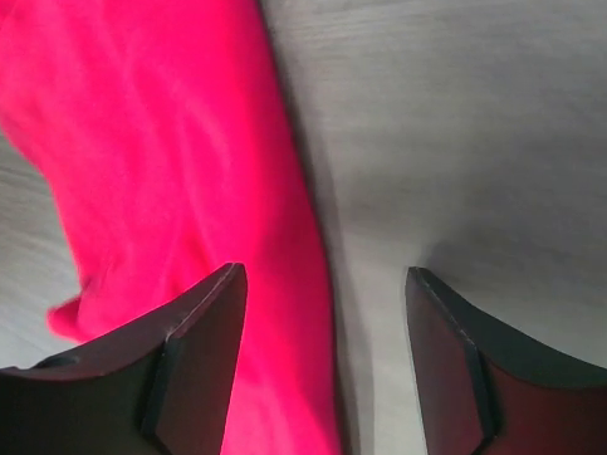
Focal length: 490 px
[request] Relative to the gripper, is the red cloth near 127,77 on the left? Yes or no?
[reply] Yes.
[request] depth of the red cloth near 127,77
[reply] Approximately 0.182 metres.
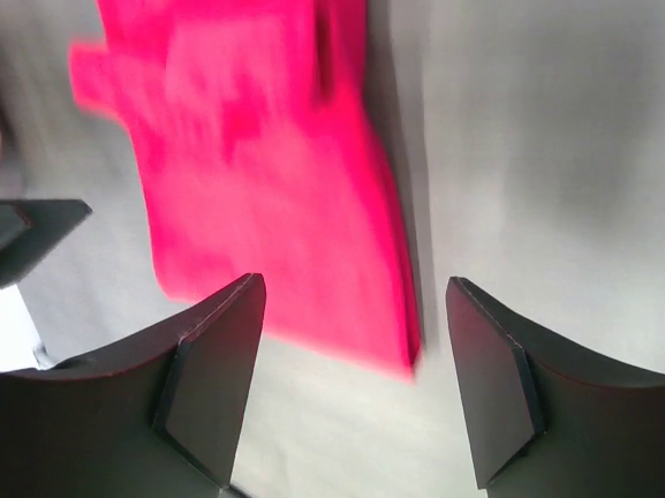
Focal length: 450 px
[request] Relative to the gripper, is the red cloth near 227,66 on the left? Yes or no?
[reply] Yes.
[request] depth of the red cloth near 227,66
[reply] Approximately 0.187 metres.
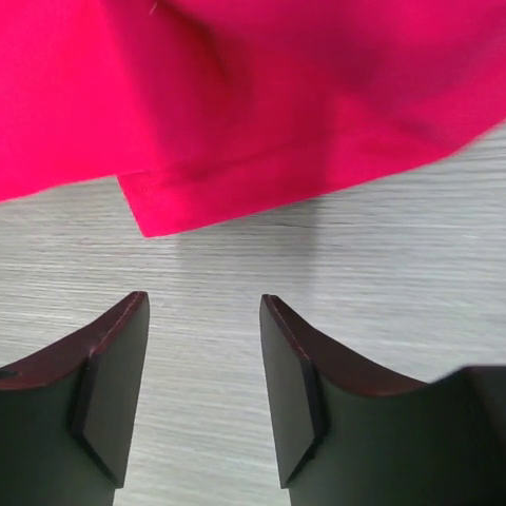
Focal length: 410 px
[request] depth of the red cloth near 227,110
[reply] Approximately 0.153 metres.
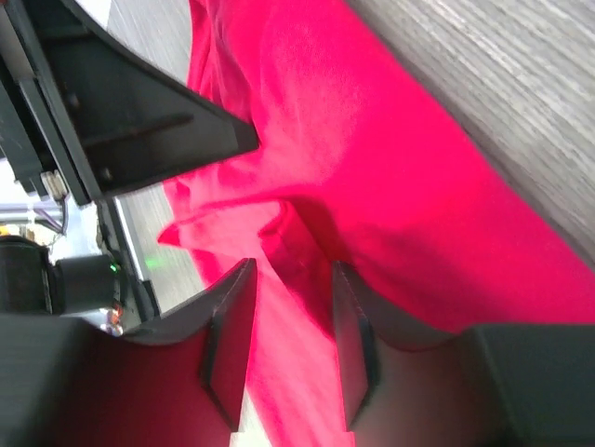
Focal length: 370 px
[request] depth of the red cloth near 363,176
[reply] Approximately 0.142 metres.
